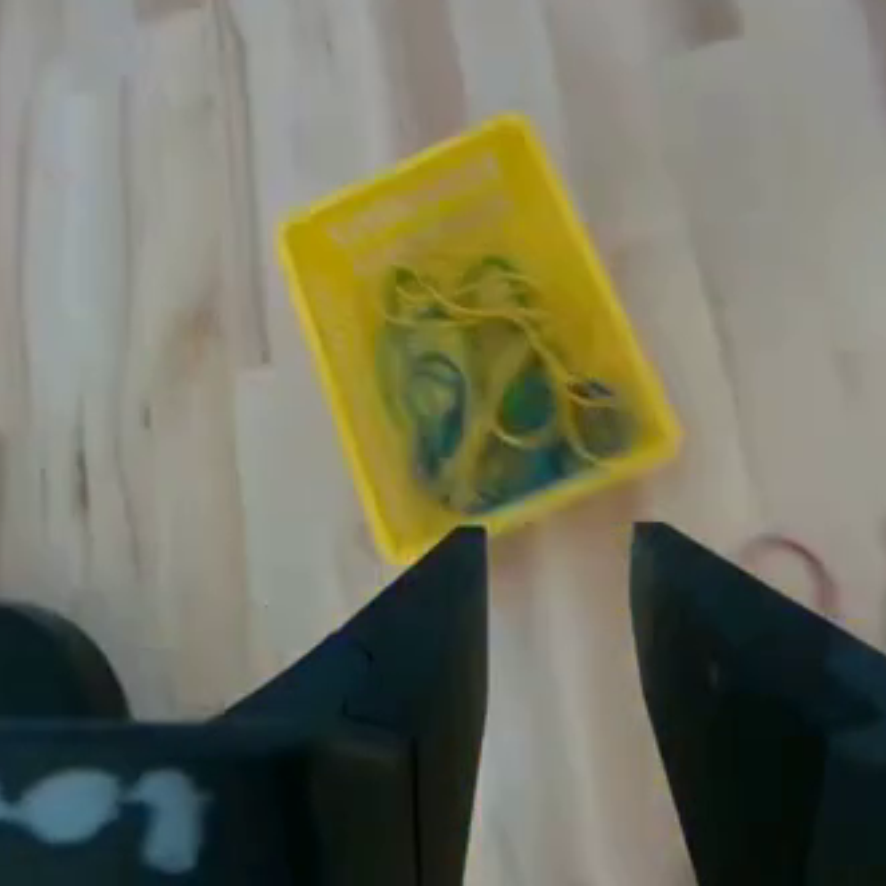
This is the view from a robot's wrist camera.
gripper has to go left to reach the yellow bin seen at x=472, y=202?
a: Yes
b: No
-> a
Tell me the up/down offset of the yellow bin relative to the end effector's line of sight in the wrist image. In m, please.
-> Up: 0.013 m.
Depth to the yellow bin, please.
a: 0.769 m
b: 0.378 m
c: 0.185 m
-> b
